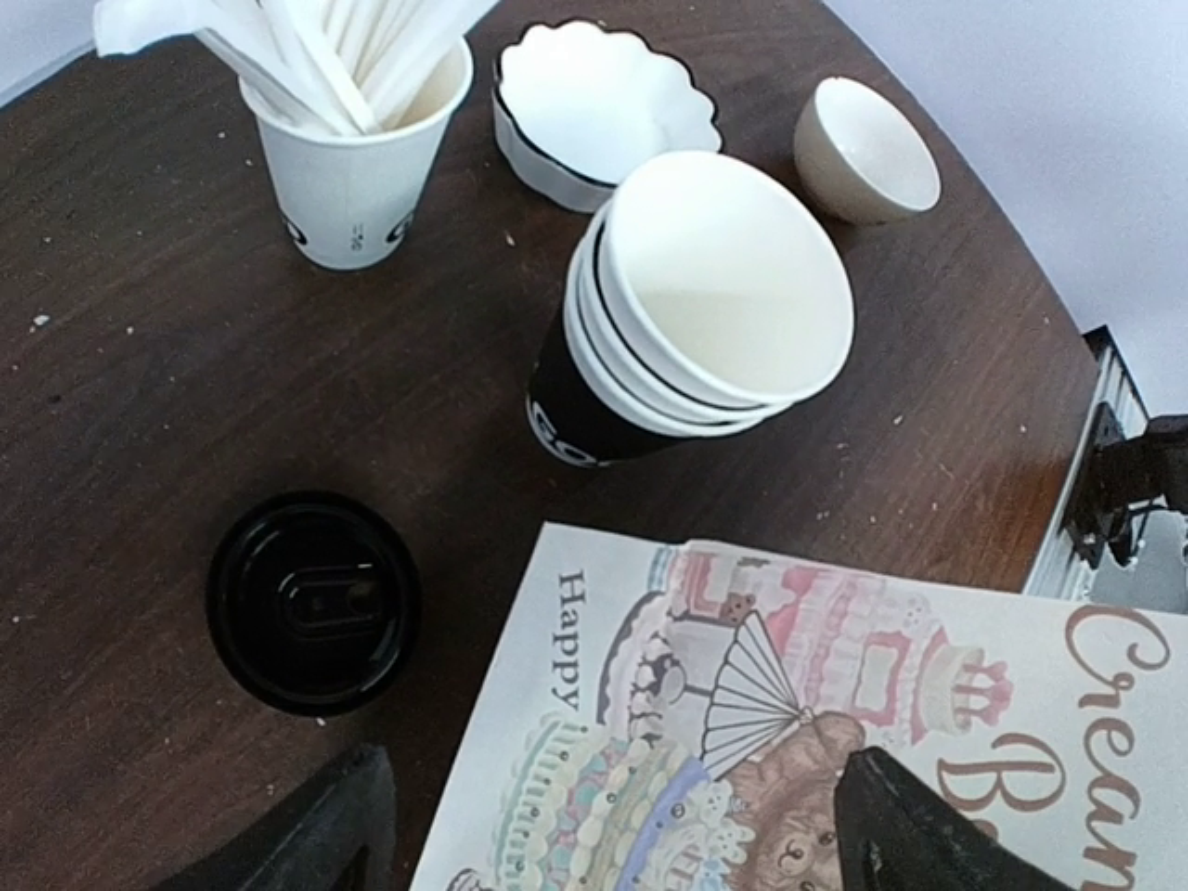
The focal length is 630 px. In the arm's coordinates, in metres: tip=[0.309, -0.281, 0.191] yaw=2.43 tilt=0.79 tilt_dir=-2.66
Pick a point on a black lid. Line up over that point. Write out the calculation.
Black lid: at (310, 585)
Spot straight below the gripper: (471, 698)
Error right in the image ≈ -0.071 m
Error up in the image ≈ 0.043 m
Image right, in the arm's axes = (cos(yaw), sin(yaw)) = (cos(2.43), sin(2.43)) = (-0.757, 0.653)
Image up, in the arm's axes = (-sin(yaw), cos(yaw)) = (-0.653, -0.757)
Move = error right · image right + error up · image up = -0.071 · (-0.757, 0.653) + 0.043 · (-0.653, -0.757) = (0.026, -0.079) m
New position = tip + move = (0.309, -0.281) + (0.026, -0.079) = (0.335, -0.360) m
Distance to move = √(0.026² + (-0.079)²) = 0.083 m
Already lined up (within 0.02 m)? 0.083 ≥ 0.02, so no
